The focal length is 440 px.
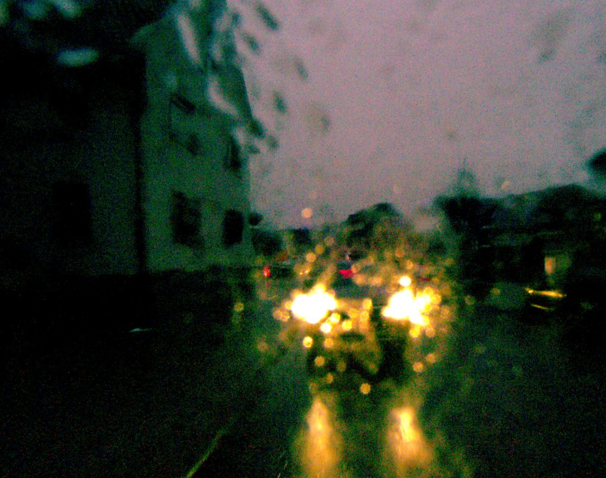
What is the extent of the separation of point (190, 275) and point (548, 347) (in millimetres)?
9656

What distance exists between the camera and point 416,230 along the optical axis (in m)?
76.9

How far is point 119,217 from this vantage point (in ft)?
37.5

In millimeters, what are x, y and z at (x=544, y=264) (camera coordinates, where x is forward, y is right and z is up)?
(20726, 11999, -1283)

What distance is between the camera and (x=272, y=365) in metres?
7.48

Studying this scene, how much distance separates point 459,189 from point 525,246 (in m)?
24.3

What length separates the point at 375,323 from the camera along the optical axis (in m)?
6.77

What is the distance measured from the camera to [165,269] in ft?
39.6

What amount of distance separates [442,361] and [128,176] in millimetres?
8529

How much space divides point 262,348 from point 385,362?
2.86m

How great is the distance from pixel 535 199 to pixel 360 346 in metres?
54.3

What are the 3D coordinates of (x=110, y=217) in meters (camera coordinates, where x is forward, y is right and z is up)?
(11.53, -4.60, 0.48)

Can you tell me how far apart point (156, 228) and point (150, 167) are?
150 centimetres

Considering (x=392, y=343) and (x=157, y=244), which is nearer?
(x=392, y=343)

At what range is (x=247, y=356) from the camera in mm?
8218

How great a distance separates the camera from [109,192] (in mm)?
11577

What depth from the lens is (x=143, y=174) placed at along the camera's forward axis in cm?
1138

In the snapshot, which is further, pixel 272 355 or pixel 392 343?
pixel 272 355

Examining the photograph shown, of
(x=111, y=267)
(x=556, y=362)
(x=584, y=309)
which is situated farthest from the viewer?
(x=111, y=267)

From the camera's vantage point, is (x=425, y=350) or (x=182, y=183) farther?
(x=182, y=183)

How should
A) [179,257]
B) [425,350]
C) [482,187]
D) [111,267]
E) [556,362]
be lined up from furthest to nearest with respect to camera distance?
[482,187], [179,257], [111,267], [425,350], [556,362]

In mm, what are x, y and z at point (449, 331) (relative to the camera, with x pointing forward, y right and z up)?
(10491, 3626, -2292)

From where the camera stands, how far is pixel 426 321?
12.3m
